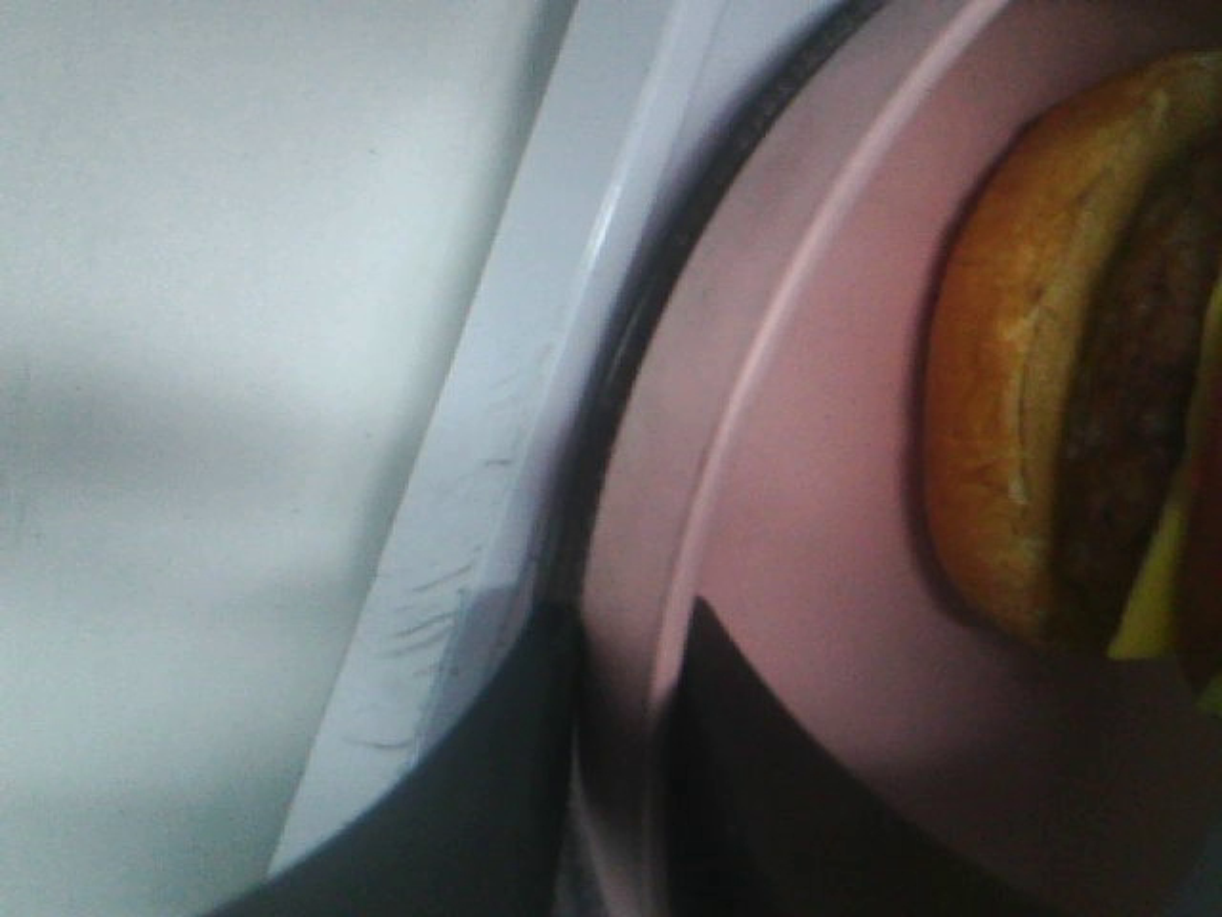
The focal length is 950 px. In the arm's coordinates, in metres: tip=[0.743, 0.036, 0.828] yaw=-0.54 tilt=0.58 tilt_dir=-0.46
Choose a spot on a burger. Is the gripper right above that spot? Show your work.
Burger: pixel (1011, 423)
Going straight down, the gripper lands at: (395, 489)
Gap right in the image: about 0.068 m
Gap up in the image: about 0.022 m
Image right, in the arm's axes = (cos(yaw), sin(yaw)) = (cos(-0.54), sin(-0.54)) = (0.858, -0.514)
Image up, in the arm's axes = (-sin(yaw), cos(yaw)) = (0.514, 0.858)
Move = gap right * image right + gap up * image up = 0.068 * (0.858, -0.514) + 0.022 * (0.514, 0.858) = (0.070, -0.016) m
New position = tip + move = (0.743, 0.036) + (0.070, -0.016) = (0.813, 0.020) m
Distance to move = sqrt(0.070^2 + (-0.016)^2) = 0.072 m
Lined up (within 0.02 m)? 0.072 >= 0.02, so no
